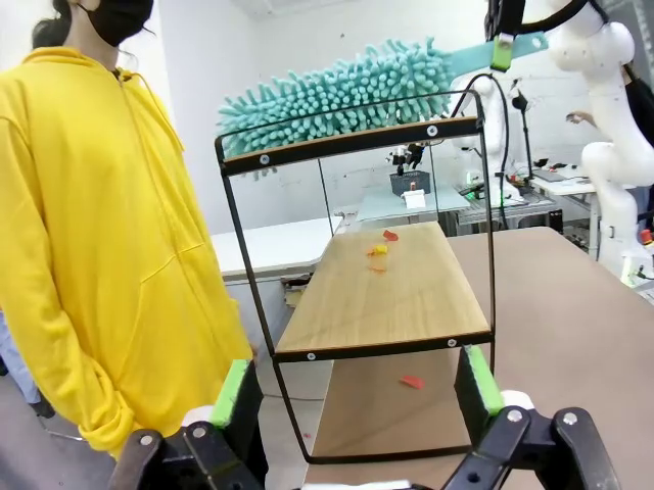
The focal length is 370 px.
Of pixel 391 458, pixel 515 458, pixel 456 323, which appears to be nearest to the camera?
pixel 515 458

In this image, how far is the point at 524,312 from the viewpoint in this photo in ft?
1.949

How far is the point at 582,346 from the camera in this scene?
46.5cm

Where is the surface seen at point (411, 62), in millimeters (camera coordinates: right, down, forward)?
(80, -209, 338)

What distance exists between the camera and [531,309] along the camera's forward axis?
59.8cm

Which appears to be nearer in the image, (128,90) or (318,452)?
(318,452)

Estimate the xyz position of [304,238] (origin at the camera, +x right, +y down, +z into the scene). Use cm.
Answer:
(-11.0, -9.3, 132.8)

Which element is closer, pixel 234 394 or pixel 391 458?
pixel 234 394

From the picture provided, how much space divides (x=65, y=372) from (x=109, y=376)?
77mm

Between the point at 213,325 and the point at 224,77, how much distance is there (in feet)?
7.630

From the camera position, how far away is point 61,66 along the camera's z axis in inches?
14.28

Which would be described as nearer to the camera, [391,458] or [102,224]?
[391,458]

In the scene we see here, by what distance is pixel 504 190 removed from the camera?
1.917 metres

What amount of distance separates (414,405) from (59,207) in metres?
0.525

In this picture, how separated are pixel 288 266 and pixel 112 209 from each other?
0.658m

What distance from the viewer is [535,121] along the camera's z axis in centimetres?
303.5

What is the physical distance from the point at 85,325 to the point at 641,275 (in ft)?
4.026

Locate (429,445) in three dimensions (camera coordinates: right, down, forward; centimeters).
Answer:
(10.9, 20.8, 37.8)

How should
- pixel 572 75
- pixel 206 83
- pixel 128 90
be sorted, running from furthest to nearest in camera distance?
pixel 572 75 → pixel 206 83 → pixel 128 90

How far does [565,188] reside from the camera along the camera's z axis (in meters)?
1.774

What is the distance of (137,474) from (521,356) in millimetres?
533

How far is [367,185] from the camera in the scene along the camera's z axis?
3.432m

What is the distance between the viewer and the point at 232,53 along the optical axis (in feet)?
8.113
